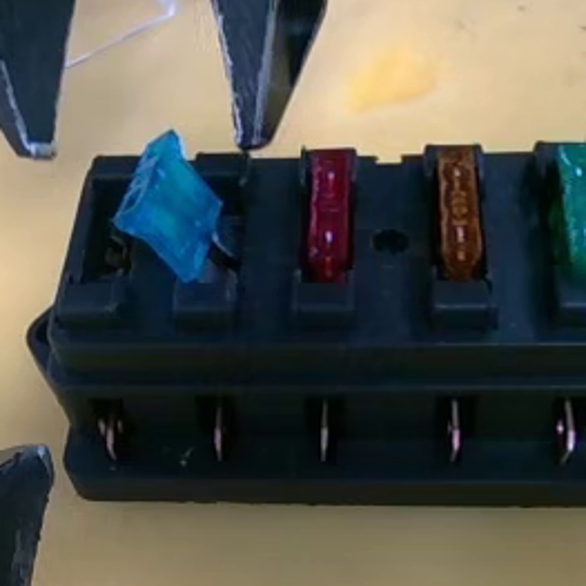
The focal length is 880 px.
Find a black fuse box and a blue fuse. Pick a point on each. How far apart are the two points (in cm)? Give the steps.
Black fuse box: pixel (402, 379), depth ≈ 12.1 cm
Blue fuse: pixel (168, 208), depth ≈ 11.9 cm
Difference in the image plane ≈ 4.0 cm
Depth difference = 12.1 - 11.9 = 0.2 cm
Total distance = sqrt(difference in the image plane^2 + depth difference^2) = sqrt(4.0^2 + 0.2^2) = 4.0 cm
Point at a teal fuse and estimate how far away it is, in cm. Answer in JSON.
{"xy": [580, 208], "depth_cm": 12.0}
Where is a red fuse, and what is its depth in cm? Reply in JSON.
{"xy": [333, 168], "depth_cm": 12.8}
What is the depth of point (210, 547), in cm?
13.5
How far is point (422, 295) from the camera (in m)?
0.12
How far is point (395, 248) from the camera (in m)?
0.13
